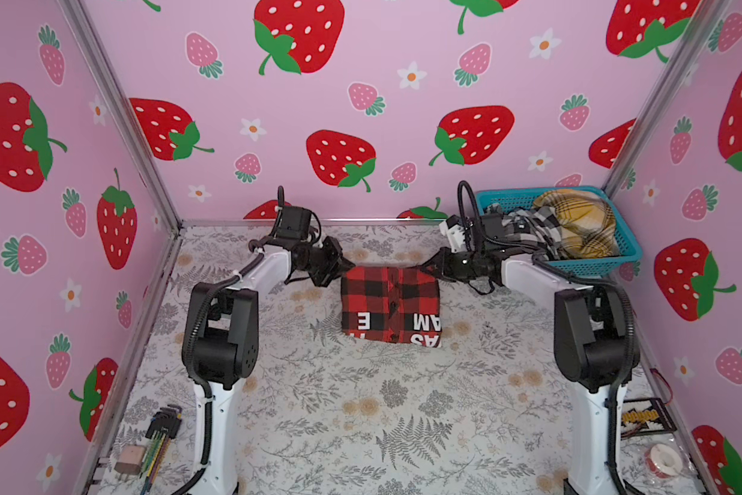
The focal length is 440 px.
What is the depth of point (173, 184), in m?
1.168
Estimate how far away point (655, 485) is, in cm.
80.4
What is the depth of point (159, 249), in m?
1.221
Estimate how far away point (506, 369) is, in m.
0.957
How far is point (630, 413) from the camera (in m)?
0.872
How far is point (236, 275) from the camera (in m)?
0.645
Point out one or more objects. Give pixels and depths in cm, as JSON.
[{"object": "clear tape roll", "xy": [662, 459], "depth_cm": 82.6}, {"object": "white black plaid shirt", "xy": [537, 227], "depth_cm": 110.0}, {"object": "small tools bundle", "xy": [164, 426], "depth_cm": 85.3}, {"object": "yellow plaid shirt", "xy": [588, 223], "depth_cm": 108.6}]
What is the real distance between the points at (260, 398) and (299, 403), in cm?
8.3
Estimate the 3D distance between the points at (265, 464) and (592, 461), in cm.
56.1
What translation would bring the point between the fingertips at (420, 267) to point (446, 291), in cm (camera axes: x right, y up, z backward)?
7.1, -5.8, -5.4
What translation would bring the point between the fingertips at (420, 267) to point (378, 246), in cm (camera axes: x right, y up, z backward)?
-9.3, 5.6, -14.7
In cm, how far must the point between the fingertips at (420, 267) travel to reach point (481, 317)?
18.8
